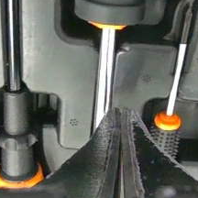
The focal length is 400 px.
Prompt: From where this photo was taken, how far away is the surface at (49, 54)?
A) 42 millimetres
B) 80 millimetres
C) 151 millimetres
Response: C) 151 millimetres

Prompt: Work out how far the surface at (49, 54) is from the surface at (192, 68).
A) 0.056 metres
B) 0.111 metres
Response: A) 0.056 metres

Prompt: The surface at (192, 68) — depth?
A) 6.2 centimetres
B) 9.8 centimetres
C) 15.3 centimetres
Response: C) 15.3 centimetres

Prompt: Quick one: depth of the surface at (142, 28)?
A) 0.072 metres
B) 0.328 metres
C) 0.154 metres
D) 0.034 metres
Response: C) 0.154 metres

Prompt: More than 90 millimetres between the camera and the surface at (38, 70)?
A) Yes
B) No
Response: A) Yes

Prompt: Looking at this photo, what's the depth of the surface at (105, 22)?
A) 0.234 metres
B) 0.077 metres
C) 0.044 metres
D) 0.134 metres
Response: D) 0.134 metres

